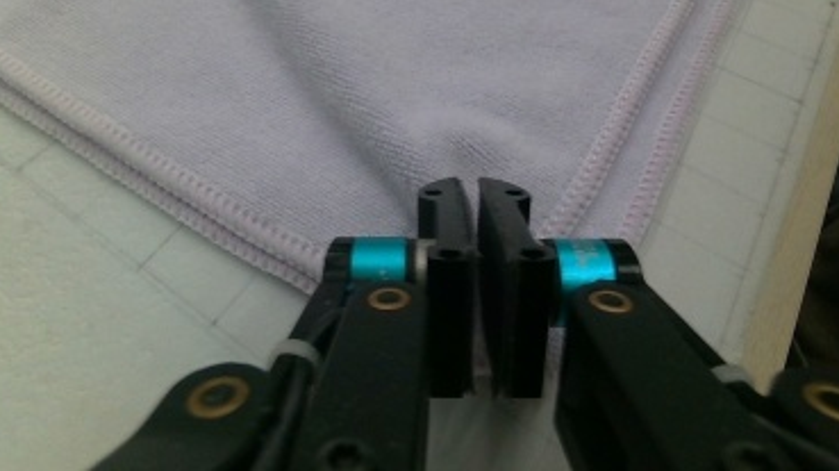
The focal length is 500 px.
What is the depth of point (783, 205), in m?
0.124
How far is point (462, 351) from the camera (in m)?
0.079
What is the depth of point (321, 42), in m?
0.149
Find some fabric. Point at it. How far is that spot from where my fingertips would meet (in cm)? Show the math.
Where the fingertips would meet: at (462, 230), depth ≈ 11.4 cm
Fabric: at (285, 71), depth ≈ 14.4 cm
Ahead = object depth - fingertip depth = 14.4 - 11.4 = 3.0 cm
Right of the fingertips ≈ -4.9 cm
Down from the fingertips ≈ -4.4 cm
Distance = sqrt(ahead^2 + right^2 + down^2) = sqrt(3.0^2 + (-4.9)^2 + (-4.4)^2) = 7.2 cm
